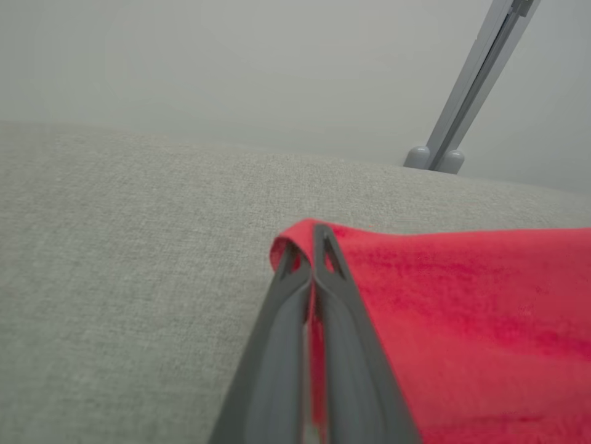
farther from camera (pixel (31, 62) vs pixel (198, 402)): pixel (31, 62)
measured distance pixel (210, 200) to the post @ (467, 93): 18 inches
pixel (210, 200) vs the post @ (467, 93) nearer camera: pixel (210, 200)
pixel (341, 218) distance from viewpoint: 8 inches
